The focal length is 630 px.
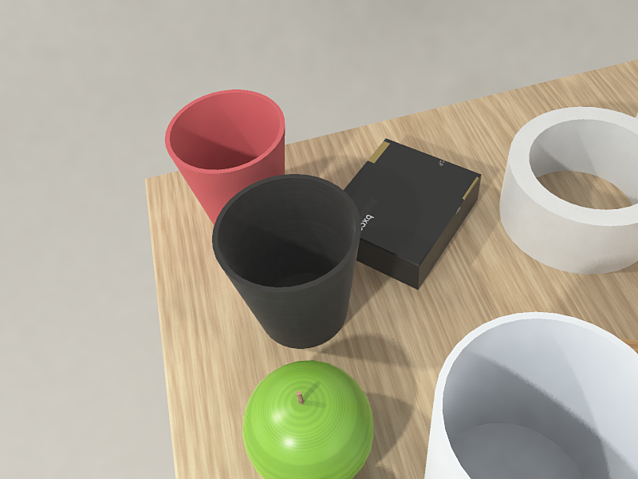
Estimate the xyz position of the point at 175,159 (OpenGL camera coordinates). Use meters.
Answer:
(-0.085, 0.048, -0.377)

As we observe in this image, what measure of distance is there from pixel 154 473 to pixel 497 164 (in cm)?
80.1

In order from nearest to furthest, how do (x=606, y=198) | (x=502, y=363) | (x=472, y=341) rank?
(x=472, y=341) → (x=502, y=363) → (x=606, y=198)

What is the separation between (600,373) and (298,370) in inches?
5.33

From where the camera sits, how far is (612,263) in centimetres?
38.3

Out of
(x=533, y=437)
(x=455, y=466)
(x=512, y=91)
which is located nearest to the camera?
(x=455, y=466)

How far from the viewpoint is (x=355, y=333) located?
383 mm

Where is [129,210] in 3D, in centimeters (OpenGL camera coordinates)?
(-40.7, 6.3, -136.0)

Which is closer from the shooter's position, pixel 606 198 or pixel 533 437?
pixel 533 437

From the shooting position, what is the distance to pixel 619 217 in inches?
14.06

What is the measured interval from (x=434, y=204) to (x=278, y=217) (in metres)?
0.102

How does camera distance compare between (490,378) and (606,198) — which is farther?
(606,198)

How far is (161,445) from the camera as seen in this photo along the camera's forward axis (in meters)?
1.036

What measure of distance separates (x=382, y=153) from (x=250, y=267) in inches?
5.02

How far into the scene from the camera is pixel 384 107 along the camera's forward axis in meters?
1.483

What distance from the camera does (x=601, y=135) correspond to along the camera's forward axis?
1.355ft

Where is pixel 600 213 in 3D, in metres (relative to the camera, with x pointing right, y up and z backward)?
(0.160, 0.015, -0.360)

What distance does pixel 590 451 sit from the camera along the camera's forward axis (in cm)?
29.9

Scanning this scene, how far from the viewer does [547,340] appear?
26.3 cm

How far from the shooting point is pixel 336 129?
1452 mm

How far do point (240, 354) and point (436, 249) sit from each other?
13.7 cm

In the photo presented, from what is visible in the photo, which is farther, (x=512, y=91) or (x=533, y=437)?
(x=512, y=91)

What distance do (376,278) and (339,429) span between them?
133 mm
